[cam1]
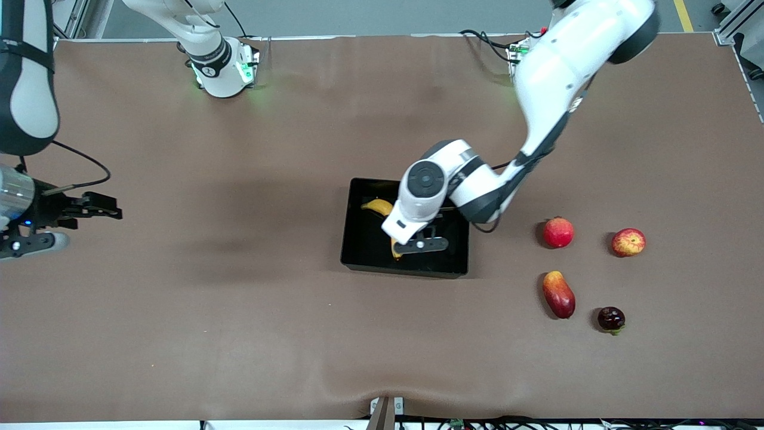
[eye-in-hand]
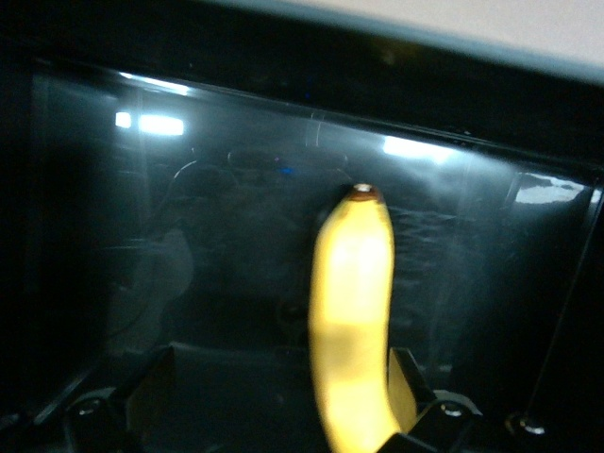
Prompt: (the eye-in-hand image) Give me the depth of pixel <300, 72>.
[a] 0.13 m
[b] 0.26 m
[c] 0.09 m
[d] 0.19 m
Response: [a]

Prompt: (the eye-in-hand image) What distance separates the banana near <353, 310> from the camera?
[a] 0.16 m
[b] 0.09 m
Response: [a]

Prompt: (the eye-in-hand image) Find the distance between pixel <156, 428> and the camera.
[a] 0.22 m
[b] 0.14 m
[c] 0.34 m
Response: [a]

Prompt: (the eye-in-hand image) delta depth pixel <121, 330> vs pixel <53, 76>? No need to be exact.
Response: 0.03 m

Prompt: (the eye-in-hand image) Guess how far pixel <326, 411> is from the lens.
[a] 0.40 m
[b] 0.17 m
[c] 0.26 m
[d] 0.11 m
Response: [b]

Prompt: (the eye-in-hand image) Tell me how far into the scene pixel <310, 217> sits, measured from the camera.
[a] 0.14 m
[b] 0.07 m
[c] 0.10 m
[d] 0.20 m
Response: [d]

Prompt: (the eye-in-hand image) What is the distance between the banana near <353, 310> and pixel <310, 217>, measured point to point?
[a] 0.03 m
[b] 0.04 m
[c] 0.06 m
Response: [c]

